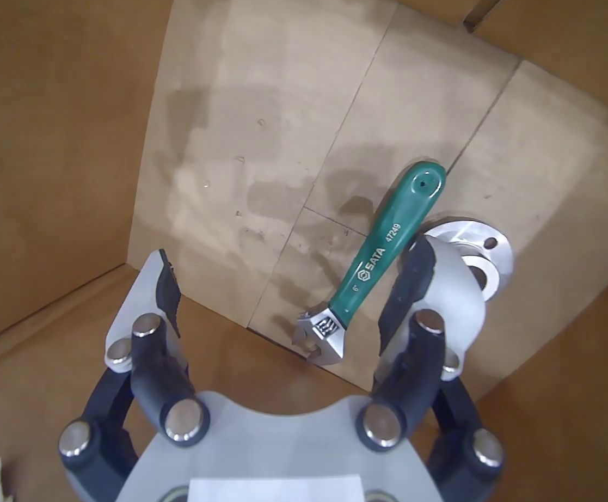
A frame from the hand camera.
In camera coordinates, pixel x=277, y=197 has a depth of 16.2 centimetres.
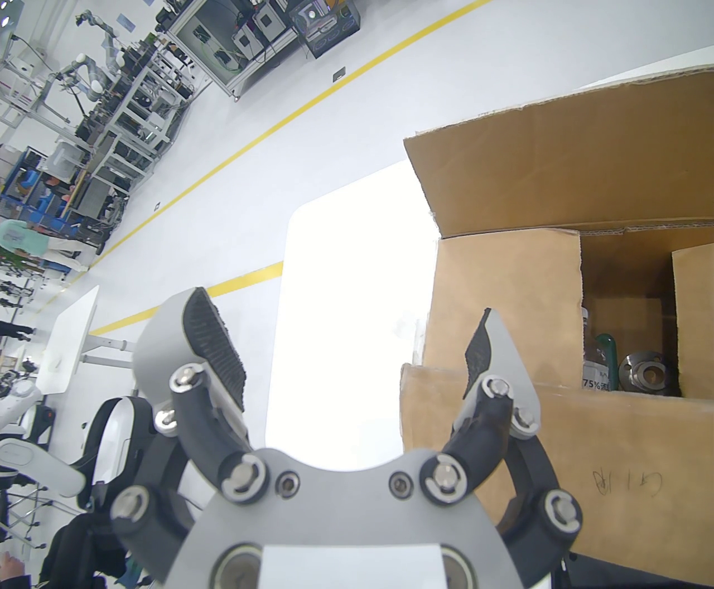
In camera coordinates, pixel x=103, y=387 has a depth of 244.9 centimetres.
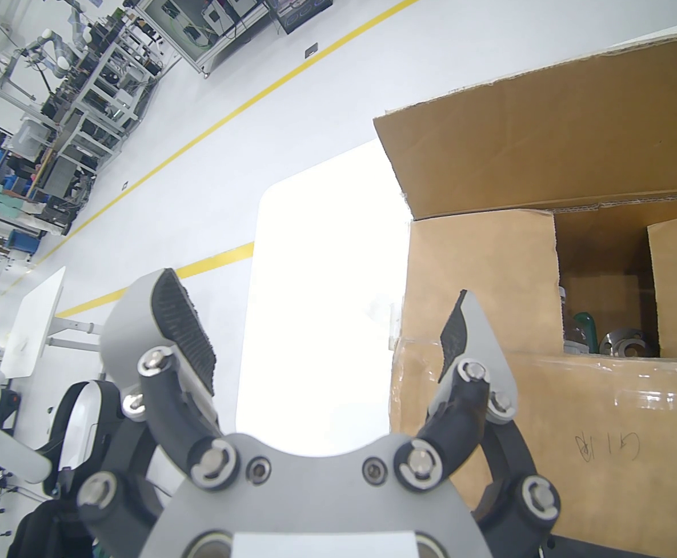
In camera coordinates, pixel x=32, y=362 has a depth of 116.7 centimetres.
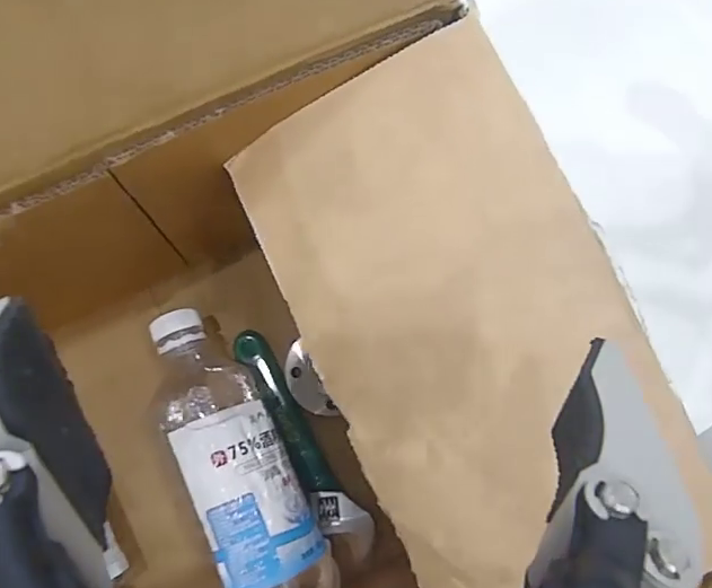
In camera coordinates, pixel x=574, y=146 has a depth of 40.1 centimetres.
